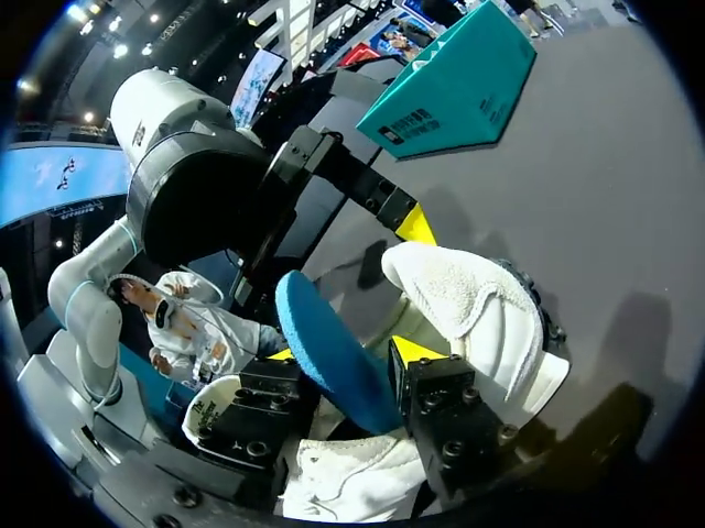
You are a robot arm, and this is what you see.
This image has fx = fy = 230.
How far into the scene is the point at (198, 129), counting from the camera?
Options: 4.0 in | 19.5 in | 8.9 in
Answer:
4.0 in
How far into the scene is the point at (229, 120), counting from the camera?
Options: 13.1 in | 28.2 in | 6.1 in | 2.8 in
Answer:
6.1 in
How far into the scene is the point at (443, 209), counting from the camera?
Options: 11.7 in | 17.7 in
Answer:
11.7 in
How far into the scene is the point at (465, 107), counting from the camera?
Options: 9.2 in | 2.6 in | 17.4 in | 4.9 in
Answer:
9.2 in
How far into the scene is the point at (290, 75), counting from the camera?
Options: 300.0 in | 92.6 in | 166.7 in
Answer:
166.7 in
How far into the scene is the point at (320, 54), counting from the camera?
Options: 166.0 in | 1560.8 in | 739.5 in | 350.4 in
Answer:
166.0 in
